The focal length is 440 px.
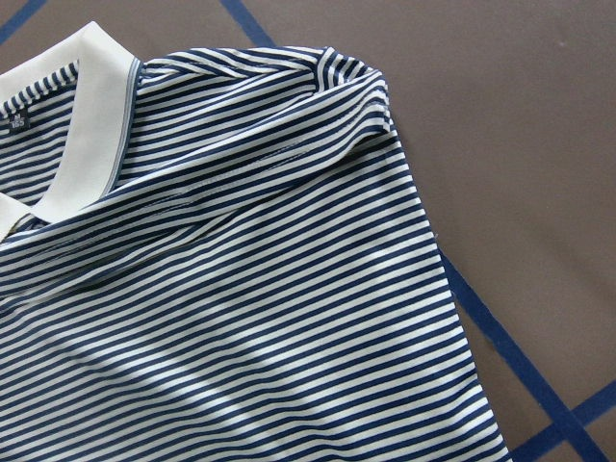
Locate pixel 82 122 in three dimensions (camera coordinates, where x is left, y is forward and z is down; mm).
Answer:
(141, 277, -67)

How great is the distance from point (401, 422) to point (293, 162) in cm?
14.8

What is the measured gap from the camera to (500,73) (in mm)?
243

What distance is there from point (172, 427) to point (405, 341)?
0.142 meters

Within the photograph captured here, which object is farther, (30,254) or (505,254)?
(30,254)

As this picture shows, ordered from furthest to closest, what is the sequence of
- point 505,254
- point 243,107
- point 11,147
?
point 11,147 → point 243,107 → point 505,254

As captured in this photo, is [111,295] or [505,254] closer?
[505,254]

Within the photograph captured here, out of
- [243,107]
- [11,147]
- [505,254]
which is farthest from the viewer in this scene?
[11,147]

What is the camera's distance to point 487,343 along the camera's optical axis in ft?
0.769

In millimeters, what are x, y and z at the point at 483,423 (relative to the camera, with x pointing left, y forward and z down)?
(-86, 219, 96)

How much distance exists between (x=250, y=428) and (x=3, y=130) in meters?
0.249

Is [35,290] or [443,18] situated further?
[35,290]

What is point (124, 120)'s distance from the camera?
0.271 meters

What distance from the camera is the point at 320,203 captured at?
247 millimetres

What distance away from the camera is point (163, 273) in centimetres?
26.0

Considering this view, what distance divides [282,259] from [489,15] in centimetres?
17.7

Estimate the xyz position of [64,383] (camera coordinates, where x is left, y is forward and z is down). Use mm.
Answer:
(149, 270, 94)

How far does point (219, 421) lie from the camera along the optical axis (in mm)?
248

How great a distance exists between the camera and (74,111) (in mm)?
279

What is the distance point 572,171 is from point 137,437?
28.4cm

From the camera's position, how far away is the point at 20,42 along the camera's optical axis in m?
0.301

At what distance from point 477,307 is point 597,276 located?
61 millimetres

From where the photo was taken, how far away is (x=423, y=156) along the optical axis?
247mm
